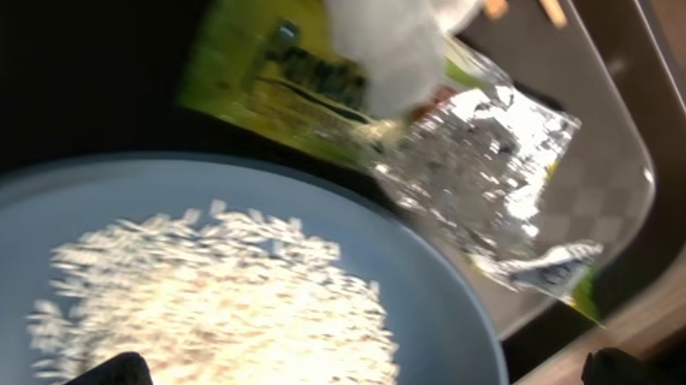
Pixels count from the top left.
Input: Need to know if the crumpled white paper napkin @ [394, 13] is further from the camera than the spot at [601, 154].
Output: No
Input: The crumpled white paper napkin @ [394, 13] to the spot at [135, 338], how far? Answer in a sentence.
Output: I'd say 5.9 inches.
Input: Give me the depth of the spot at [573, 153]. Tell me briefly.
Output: About 6.8 inches.
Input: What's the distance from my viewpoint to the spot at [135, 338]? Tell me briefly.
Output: Roughly 7.0 inches from the viewpoint.
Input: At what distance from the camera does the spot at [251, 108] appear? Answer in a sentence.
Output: The spot at [251, 108] sits about 5.7 inches away.
